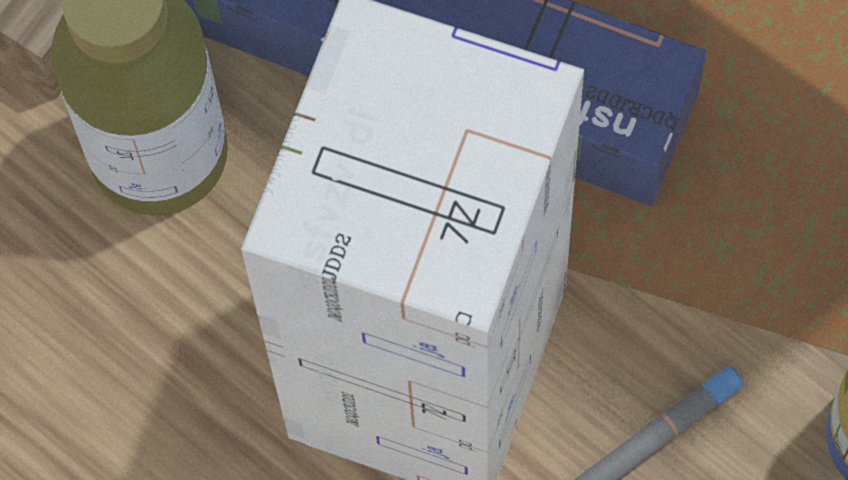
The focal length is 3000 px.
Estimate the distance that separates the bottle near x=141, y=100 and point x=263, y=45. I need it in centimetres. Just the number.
10.2
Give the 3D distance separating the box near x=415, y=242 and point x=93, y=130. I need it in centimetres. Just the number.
18.2
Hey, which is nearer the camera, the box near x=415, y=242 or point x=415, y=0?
box near x=415, y=242
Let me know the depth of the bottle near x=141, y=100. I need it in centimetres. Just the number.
91.1
